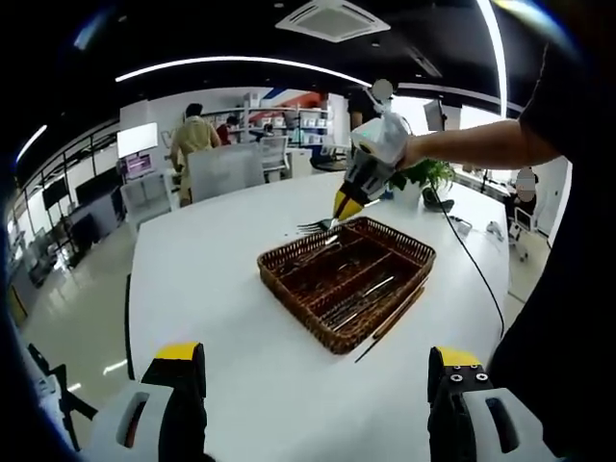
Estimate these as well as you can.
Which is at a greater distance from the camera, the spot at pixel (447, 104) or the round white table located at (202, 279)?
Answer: The spot at pixel (447, 104).
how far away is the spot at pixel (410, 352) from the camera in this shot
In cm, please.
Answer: Approx. 27.7 centimeters.
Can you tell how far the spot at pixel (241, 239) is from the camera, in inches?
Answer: Approx. 21.9 inches.
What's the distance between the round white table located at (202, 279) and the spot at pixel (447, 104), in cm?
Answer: Approx. 598.3 centimeters.
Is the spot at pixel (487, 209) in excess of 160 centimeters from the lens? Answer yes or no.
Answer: No.
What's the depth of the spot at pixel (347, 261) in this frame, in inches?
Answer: Approx. 18.5 inches.
